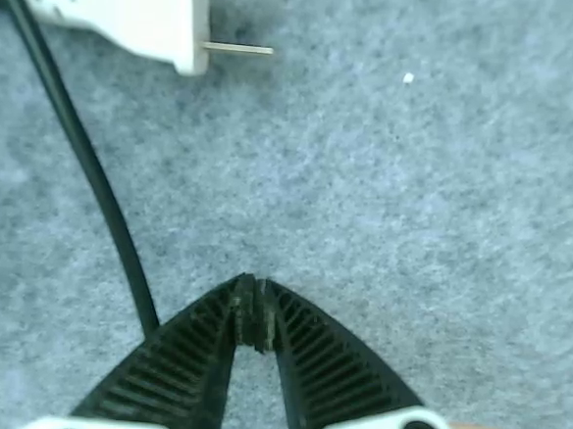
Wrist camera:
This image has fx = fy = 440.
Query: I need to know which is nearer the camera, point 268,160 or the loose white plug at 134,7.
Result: The loose white plug at 134,7
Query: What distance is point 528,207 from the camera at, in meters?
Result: Approx. 0.110 meters
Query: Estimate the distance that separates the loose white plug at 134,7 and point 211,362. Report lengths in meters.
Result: Approx. 0.070 meters
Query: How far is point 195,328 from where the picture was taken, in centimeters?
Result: Approx. 9.8 centimeters
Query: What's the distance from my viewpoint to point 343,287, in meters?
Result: Approx. 0.121 meters
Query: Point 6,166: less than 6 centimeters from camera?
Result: No
